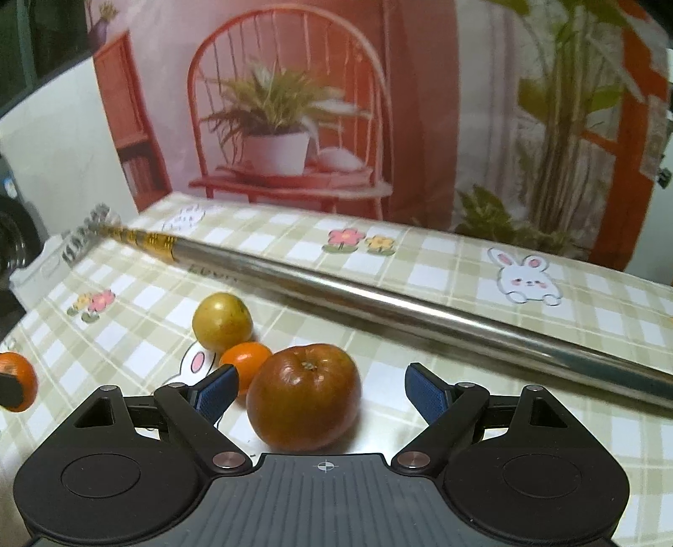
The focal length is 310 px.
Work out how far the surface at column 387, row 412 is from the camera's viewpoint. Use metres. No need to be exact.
Close to 0.19 m.
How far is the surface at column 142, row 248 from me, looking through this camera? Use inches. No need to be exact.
It's about 15 in away.
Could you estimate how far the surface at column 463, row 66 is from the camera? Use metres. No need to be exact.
0.34 m or so.
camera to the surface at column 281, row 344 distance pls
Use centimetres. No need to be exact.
It's roughly 25 cm from the lens.
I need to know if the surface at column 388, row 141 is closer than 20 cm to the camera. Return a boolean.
False
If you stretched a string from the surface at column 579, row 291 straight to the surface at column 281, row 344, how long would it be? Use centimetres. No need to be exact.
30 cm
